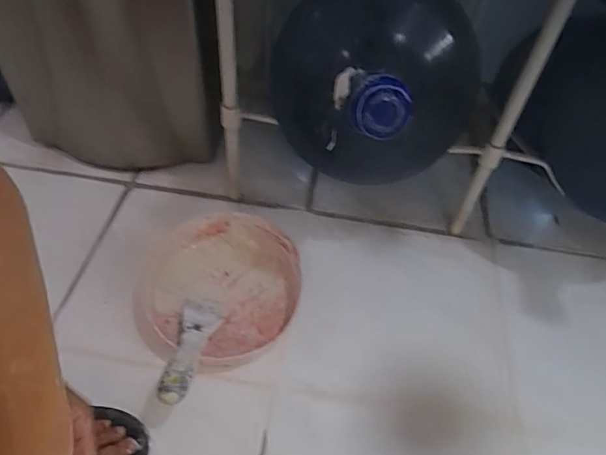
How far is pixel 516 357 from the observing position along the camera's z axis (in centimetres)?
61.2

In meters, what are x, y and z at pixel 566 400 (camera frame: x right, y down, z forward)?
(0.326, 0.214, 0.573)

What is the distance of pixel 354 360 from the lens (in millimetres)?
602

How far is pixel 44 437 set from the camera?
31.6cm

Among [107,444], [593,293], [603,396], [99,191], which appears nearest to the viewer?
[107,444]

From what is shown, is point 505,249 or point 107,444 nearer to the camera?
point 107,444

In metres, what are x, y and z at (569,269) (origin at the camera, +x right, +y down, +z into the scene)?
(0.416, 0.066, 0.723)

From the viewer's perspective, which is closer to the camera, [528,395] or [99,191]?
[528,395]

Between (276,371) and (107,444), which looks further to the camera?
(276,371)

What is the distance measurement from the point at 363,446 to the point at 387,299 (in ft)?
0.683

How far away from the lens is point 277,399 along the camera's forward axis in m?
0.551

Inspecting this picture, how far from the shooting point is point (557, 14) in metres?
0.505

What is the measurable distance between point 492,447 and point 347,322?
0.740ft

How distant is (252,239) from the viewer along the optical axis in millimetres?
667

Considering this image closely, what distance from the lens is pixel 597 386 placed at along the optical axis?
0.585 m

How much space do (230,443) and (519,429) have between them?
33.8 centimetres

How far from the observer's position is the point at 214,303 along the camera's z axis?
0.631 meters

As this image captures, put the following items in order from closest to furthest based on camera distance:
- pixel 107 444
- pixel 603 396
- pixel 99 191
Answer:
pixel 107 444 → pixel 603 396 → pixel 99 191

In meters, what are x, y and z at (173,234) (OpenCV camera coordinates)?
(-0.186, 0.011, 0.665)

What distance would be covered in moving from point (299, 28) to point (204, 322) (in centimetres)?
43.9

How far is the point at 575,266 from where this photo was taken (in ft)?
2.397

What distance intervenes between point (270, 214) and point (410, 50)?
12.91 inches

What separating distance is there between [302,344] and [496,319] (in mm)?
277
